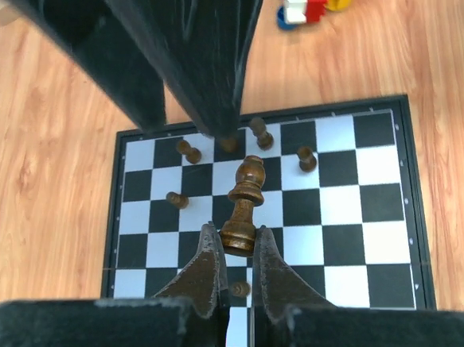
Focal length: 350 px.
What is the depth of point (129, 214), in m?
0.372
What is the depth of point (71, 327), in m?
0.033
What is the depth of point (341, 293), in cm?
29.6
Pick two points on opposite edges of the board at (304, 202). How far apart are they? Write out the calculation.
Real span ≈ 31.3 cm
Edges: (111, 202), (421, 202)
Span in the image = 421 − 111 = 310 px
